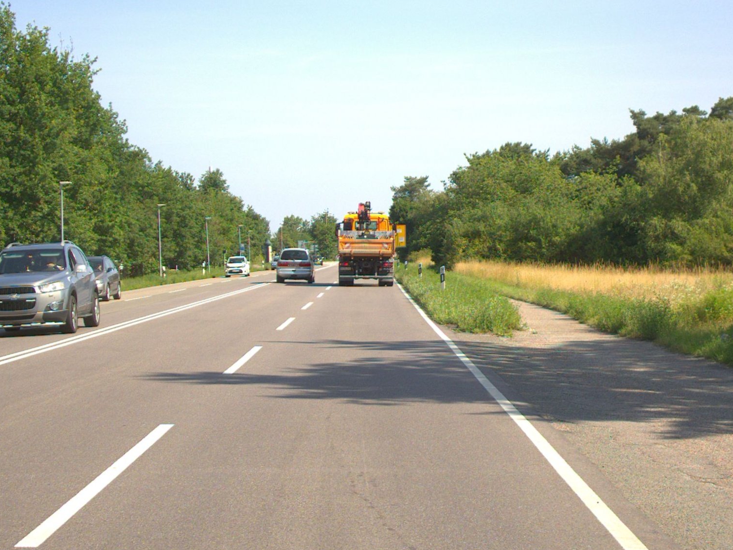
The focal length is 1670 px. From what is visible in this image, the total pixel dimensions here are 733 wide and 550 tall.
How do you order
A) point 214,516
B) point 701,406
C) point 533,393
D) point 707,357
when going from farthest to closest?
point 707,357
point 533,393
point 701,406
point 214,516

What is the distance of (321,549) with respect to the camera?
28.2 feet

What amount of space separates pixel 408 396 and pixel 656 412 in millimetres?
2645

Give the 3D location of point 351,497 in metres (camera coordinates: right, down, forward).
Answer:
(-0.09, 1.39, 10.49)

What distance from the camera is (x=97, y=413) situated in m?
15.5

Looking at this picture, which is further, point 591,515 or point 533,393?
point 533,393

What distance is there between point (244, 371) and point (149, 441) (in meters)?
7.49

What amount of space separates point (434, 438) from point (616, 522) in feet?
13.8

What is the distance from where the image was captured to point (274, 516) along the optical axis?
963 cm

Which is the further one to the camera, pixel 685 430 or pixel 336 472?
pixel 685 430

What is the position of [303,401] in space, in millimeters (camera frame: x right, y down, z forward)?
(-642, 1278, 16952)

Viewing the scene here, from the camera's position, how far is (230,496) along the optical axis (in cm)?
1038

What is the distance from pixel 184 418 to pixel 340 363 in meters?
7.60

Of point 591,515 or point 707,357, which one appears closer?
point 591,515

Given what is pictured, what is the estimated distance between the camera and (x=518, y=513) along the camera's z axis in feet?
32.3

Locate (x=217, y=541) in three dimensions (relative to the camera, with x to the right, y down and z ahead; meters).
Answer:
(-0.79, 1.40, 8.84)

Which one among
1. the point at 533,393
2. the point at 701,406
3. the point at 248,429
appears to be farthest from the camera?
the point at 533,393

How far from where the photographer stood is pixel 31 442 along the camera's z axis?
1333 centimetres

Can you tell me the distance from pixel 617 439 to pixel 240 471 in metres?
3.91

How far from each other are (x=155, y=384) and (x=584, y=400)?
4891 millimetres

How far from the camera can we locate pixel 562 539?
8.91 meters

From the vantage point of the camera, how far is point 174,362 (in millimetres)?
22761

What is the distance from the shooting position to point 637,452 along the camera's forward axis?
517 inches
